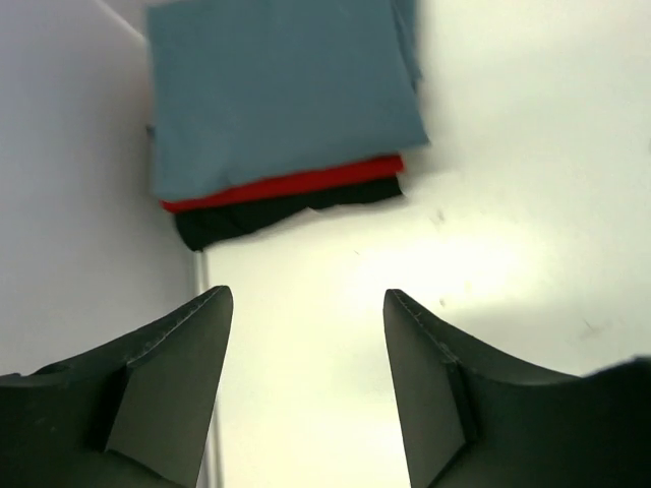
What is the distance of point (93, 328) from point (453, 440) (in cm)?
42.0

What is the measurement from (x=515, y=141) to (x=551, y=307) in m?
0.163

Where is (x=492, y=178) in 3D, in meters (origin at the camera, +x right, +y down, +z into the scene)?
(0.170, -0.072, 0.392)

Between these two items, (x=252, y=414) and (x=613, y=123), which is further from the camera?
(x=252, y=414)

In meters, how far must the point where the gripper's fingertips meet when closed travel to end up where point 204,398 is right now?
0.050

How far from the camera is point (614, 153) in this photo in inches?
14.05

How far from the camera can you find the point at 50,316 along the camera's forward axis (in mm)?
366

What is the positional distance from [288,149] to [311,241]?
0.414ft

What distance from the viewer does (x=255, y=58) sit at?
1.258 ft

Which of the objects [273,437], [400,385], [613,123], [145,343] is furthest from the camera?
[273,437]

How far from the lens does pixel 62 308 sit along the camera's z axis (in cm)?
37.8

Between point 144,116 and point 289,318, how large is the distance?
332 mm

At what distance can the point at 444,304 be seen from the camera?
1.300 feet

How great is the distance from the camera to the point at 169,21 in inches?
17.31

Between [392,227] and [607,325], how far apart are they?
0.701ft

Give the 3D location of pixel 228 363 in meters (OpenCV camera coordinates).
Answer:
(-0.111, 0.136, 0.477)

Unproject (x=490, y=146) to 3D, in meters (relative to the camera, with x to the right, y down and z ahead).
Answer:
(0.170, -0.104, 0.395)

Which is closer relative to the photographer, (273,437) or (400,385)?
(400,385)

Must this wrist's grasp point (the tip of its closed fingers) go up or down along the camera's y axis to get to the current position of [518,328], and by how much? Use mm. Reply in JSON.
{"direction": "down", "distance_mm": 56}

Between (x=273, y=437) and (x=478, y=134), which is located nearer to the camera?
(x=478, y=134)

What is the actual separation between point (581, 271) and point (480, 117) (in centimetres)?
17.7

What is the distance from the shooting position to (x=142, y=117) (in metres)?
0.522

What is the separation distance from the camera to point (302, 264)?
0.456m

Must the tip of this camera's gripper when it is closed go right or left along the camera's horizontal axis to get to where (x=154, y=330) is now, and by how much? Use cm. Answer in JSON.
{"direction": "left", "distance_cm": 3.7}

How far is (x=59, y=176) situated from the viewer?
15.61 inches

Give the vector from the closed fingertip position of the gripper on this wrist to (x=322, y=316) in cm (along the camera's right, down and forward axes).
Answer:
(0.8, 5.6, 29.1)

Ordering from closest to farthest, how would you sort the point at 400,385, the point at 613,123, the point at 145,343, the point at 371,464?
1. the point at 145,343
2. the point at 400,385
3. the point at 613,123
4. the point at 371,464
